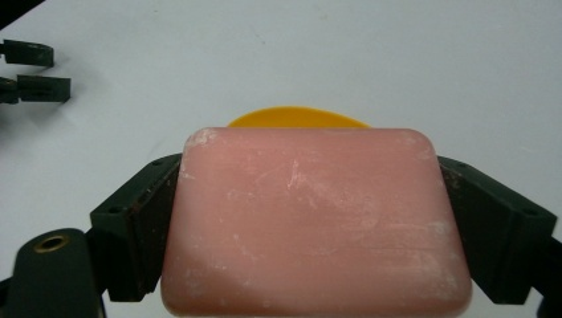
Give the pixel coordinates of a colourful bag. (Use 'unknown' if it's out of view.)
unknown
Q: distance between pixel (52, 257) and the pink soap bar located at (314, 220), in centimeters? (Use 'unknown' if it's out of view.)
Around 5.6 cm.
